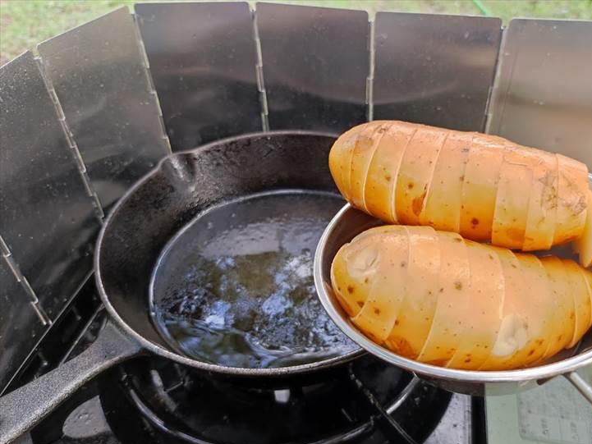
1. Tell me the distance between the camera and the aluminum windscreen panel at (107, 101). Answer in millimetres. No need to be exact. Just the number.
531
